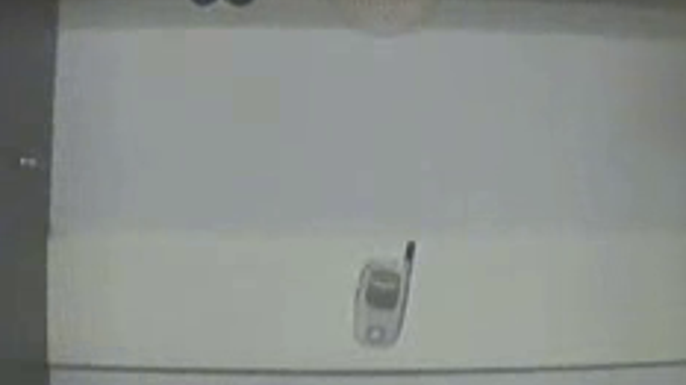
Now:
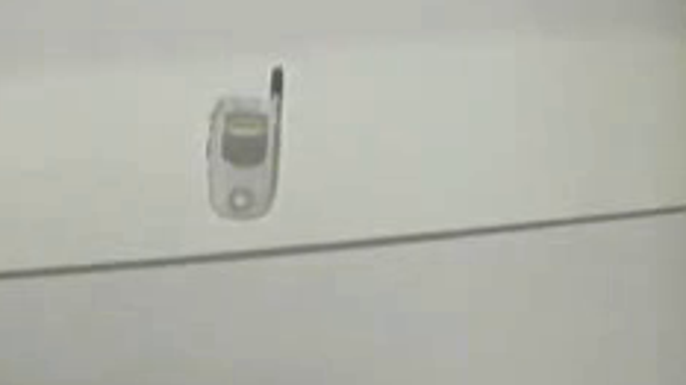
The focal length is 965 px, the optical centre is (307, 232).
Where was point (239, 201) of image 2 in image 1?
[376, 334]
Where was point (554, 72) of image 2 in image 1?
[609, 253]
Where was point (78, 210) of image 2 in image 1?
[256, 328]
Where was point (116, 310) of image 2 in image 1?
out of view
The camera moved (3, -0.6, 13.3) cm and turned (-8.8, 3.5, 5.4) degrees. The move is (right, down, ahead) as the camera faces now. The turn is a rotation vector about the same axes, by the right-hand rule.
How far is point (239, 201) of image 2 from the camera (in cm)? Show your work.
In image 1: (376, 334)
Lens distortion: too large to triangulate
Depth ≈ 34.3 cm
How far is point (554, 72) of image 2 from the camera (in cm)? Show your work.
In image 1: (609, 253)
Lens distortion: too large to triangulate
Depth ≈ 34.6 cm
